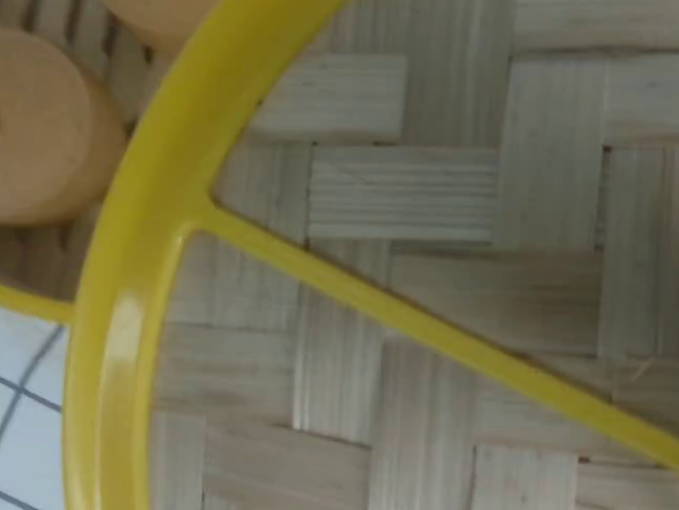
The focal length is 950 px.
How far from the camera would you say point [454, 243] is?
About 15.4 cm.

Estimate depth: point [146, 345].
About 17.1 cm.

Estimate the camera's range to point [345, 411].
About 16.2 cm.

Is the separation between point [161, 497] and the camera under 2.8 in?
No.

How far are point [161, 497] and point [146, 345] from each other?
About 2.7 cm.

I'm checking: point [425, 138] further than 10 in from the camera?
No.

